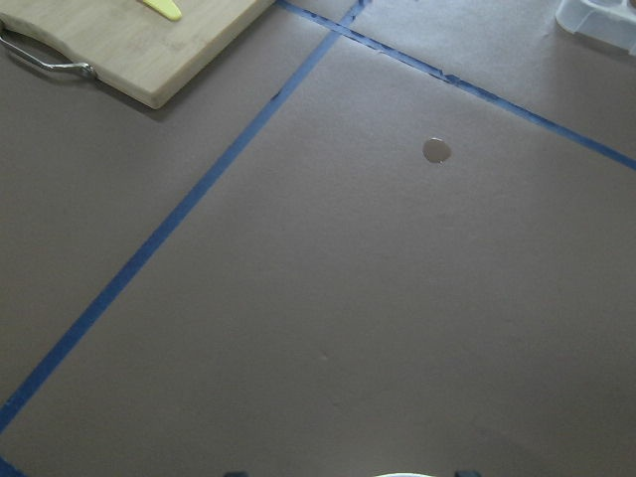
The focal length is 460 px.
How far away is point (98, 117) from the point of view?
35.2 cm

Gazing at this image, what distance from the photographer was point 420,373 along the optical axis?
0.938 feet

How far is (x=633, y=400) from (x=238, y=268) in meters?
0.264

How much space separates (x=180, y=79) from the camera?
0.361m

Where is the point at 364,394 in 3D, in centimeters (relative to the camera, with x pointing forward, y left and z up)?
(27.8, -2.7, -9.2)

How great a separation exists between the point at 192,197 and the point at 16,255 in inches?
4.61

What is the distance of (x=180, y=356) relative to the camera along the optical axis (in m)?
0.279

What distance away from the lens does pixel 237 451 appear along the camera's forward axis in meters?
0.258

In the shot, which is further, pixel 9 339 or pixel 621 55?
pixel 621 55

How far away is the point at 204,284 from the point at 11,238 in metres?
0.131

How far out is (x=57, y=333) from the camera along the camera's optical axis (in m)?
0.278

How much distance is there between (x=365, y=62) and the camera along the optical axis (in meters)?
0.400

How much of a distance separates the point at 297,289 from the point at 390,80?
0.204 m

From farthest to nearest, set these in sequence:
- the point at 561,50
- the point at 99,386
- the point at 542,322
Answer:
the point at 561,50 > the point at 542,322 > the point at 99,386

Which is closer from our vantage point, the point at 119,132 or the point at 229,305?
the point at 229,305

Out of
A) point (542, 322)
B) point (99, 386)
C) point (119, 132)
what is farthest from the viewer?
point (119, 132)

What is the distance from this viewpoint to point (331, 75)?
39.0 cm

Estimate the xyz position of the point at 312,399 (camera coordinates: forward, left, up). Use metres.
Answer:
(0.274, 0.004, -0.094)

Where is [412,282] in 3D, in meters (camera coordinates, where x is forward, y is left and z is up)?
(0.312, -0.064, -0.028)

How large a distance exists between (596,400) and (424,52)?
1.001ft

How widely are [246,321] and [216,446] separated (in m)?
0.073

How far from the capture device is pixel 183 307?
0.292 m

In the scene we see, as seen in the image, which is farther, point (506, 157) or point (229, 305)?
point (506, 157)
